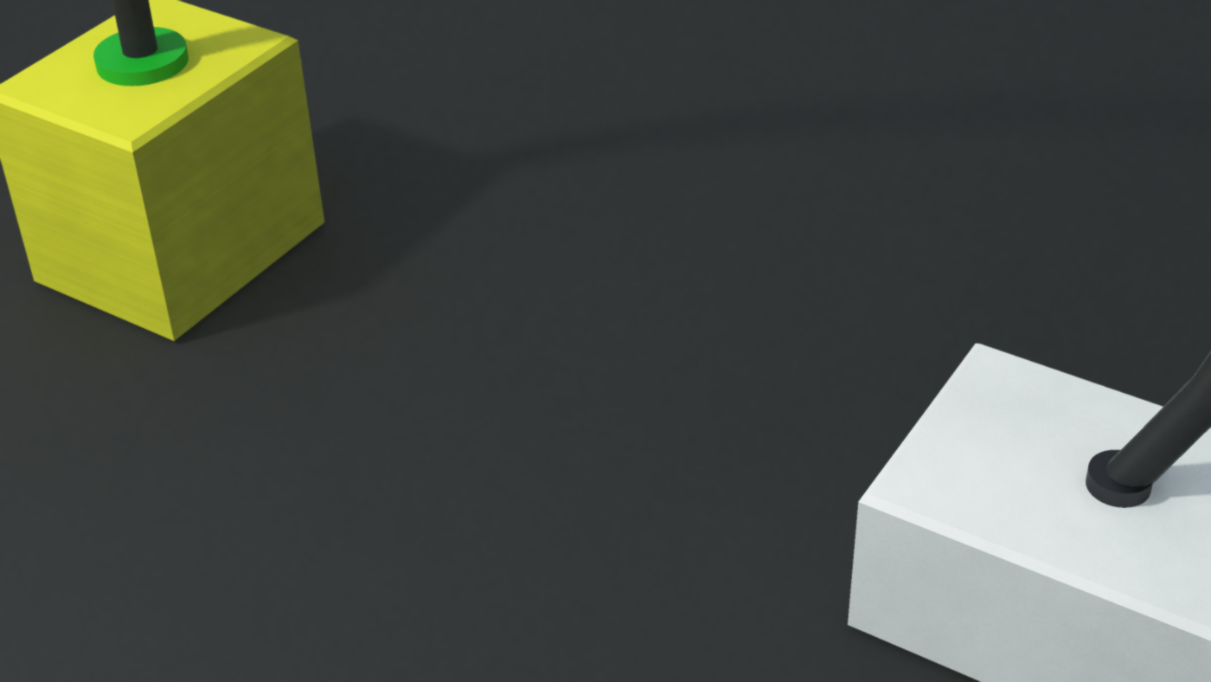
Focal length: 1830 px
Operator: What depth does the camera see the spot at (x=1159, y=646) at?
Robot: 44.4 cm.
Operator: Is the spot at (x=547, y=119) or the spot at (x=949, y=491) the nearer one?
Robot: Going with the spot at (x=949, y=491).
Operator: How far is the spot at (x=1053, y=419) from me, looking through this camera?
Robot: It's roughly 49.4 cm from the lens.
